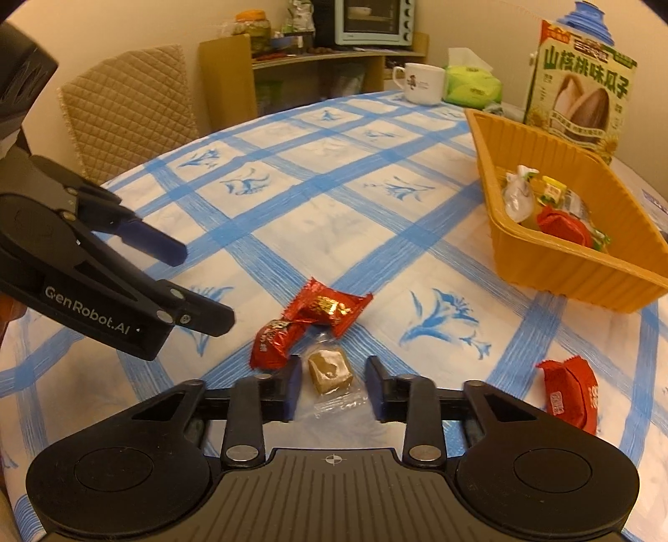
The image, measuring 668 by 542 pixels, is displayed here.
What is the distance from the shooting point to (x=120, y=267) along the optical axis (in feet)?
0.328

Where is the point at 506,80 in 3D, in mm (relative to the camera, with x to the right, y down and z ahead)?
(710, -858, 926)

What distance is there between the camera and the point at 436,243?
0.806 ft

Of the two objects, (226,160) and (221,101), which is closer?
(226,160)

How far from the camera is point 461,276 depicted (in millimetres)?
221

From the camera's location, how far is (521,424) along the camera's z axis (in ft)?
0.199

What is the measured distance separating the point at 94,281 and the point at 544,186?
1.375 ft

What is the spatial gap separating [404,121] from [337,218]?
0.309 metres

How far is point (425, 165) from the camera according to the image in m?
0.343

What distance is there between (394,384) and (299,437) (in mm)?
78

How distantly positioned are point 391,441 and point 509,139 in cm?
38.0

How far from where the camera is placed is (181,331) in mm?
190

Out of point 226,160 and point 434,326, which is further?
point 226,160

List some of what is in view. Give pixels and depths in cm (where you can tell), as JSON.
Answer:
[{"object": "orange tray", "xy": [563, 267], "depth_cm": 17.5}, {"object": "sunflower-seed box", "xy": [580, 96]}, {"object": "cloth", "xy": [200, 287]}, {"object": "toaster oven", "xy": [373, 21]}]

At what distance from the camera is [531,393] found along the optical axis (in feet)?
0.513

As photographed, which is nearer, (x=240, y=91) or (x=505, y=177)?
(x=505, y=177)

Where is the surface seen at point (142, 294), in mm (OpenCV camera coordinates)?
(-69, 2, 97)

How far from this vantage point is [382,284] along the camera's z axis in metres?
0.216
